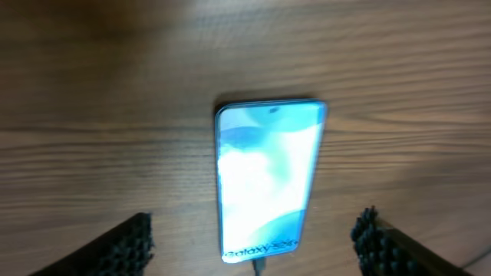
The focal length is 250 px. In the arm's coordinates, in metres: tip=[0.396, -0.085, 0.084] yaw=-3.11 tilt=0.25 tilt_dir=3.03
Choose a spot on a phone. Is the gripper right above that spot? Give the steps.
Phone: pixel (268, 131)
Spot straight below the gripper: (215, 134)
Offset right in the image ≈ 0.036 m
Offset up in the image ≈ -0.001 m
Image right, in the arm's axes = (cos(yaw), sin(yaw)) = (cos(-3.11), sin(-3.11)) = (-1.000, -0.032)
Image up, in the arm's axes = (-sin(yaw), cos(yaw)) = (0.032, -1.000)
Move = offset right × image right + offset up × image up = 0.036 × (-1.000, -0.032) + (-0.001) × (0.032, -1.000) = (-0.036, 0.000) m
New position = tip + move = (0.396, -0.085) + (-0.036, 0.000) = (0.360, -0.085) m
Distance to move = √((-0.036)² + 0.000²) = 0.036 m
Lined up (within 0.02 m)? 0.036 ≥ 0.02, so no
